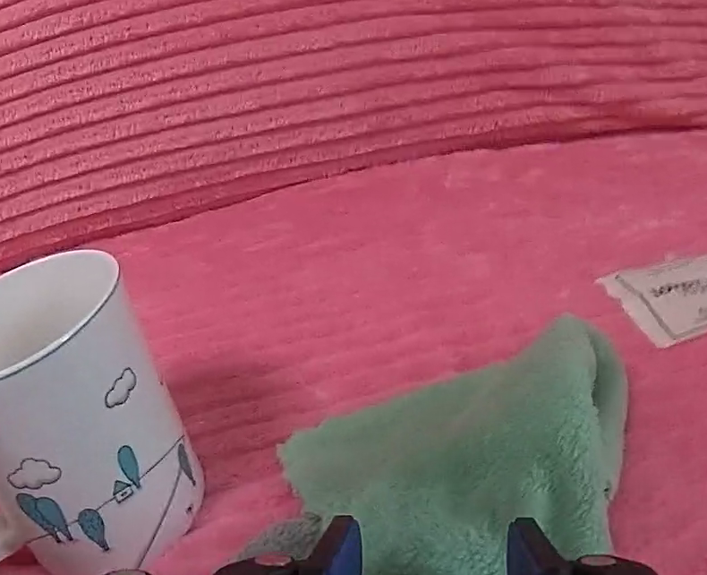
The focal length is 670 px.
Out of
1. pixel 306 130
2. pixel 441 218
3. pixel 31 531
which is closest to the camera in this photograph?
pixel 31 531

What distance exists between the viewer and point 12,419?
181 millimetres

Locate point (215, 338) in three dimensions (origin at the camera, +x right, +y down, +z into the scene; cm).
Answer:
(-7.2, 2.5, 34.3)

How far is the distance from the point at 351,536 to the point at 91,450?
114 mm

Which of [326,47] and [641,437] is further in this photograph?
[326,47]

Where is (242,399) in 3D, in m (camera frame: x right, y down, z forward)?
(-0.050, 0.049, 0.295)

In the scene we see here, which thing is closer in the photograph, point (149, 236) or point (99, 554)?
point (99, 554)

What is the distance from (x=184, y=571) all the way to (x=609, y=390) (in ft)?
0.52

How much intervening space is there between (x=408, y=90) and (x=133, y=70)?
20.4cm

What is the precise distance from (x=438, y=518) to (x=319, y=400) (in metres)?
0.11

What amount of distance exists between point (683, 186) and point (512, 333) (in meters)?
0.22

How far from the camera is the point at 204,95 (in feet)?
1.54

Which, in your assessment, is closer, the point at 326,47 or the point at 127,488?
the point at 127,488

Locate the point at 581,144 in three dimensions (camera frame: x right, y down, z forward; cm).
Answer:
(18.4, -12.2, 52.4)

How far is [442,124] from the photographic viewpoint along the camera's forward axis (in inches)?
20.00

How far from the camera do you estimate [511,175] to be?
48.1 cm

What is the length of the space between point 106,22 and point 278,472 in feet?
1.18

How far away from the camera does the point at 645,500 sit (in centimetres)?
20.6

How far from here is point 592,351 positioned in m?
0.21

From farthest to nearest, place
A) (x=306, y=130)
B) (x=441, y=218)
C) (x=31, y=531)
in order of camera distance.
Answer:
(x=306, y=130)
(x=441, y=218)
(x=31, y=531)

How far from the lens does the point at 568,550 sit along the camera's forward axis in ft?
0.56

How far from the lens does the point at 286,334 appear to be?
0.34 meters

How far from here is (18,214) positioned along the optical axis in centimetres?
48.0
